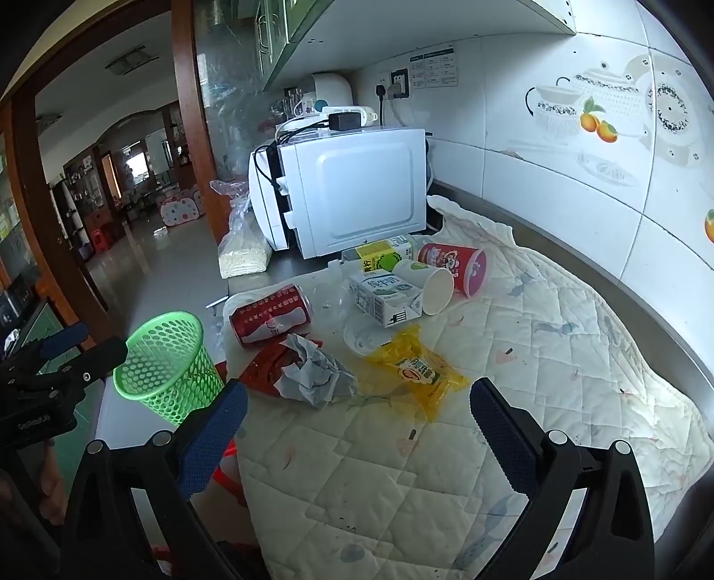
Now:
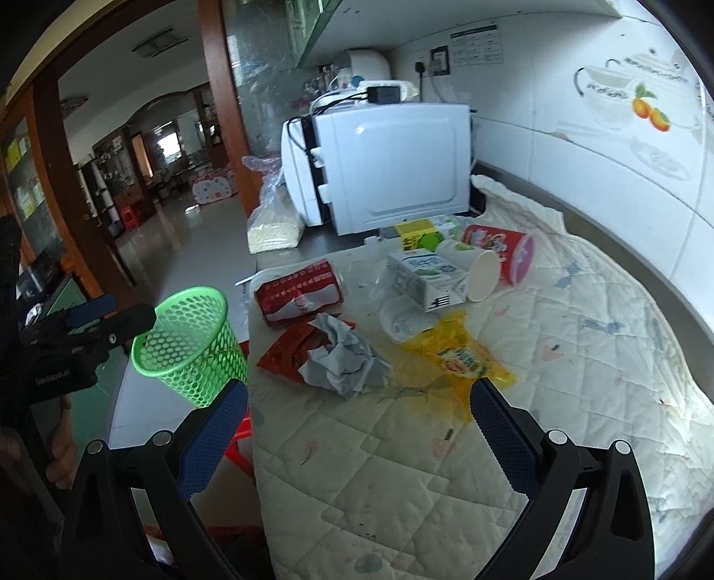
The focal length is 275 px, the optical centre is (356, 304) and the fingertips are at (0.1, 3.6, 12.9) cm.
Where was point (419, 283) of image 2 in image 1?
[377, 302]
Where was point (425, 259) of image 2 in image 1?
[383, 280]
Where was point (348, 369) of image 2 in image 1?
[317, 382]
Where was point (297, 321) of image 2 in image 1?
[269, 342]
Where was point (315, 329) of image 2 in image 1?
[286, 348]
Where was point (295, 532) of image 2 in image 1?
[283, 530]
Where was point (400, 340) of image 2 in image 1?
[362, 354]
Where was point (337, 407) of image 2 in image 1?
[310, 417]
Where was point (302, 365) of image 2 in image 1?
[277, 381]
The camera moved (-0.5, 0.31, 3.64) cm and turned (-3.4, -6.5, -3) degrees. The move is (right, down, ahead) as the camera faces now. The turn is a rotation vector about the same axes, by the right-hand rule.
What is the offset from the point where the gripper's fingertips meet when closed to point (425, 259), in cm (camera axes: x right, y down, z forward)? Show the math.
Match in image 1: (383, 280)
Lens distortion: small
Corrected for the turn = (383, 280) rotated by (3.4, 6.5, 3) degrees = (417, 265)
Shift in x = 417 - 425 = -8 px, too small to triangulate
Estimated depth ≈ 36.1 cm
Right of the camera ≈ 9.4 cm
Down from the camera ≈ -6.1 cm
Offset = (right, down, depth) - fingertips = (9.4, -6.1, 36.1) - (0.1, 3.6, 12.9) = (9.3, -9.7, 23.2) cm
If I closed now, would that point be between the fingertips? no
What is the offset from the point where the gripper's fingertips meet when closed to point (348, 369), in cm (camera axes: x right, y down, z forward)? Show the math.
Match in image 1: (317, 382)
Lens distortion: small
Corrected for the turn = (317, 382) rotated by (3.4, 6.5, 3) degrees = (345, 363)
Shift in y = 363 - 369 = -6 px, too small to triangulate
Estimated depth ≈ 26.0 cm
Right of the camera ≈ -0.8 cm
Down from the camera ≈ 6.3 cm
Offset = (right, down, depth) - fingertips = (-0.8, 6.3, 26.0) - (0.1, 3.6, 12.9) = (-0.9, 2.7, 13.1) cm
If I closed now, would that point be between the fingertips? no
